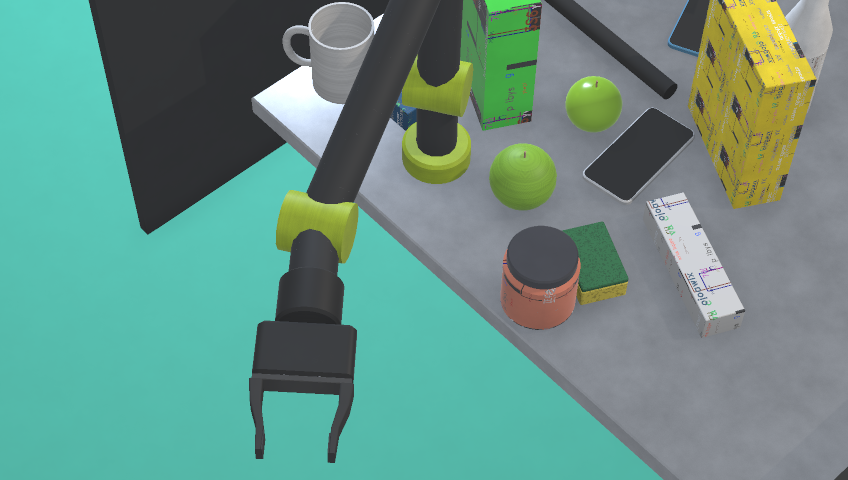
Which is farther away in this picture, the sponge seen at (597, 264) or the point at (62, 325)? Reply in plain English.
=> The point at (62, 325), by depth.
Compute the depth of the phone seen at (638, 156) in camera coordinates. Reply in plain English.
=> Its depth is about 1.96 m.
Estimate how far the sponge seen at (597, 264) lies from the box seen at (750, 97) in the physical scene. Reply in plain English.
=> Somewhere around 0.26 m.
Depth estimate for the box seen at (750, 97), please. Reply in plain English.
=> Maybe 1.80 m.
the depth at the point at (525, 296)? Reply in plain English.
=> It's about 1.77 m away.
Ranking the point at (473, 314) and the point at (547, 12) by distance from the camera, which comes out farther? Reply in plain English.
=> The point at (473, 314).
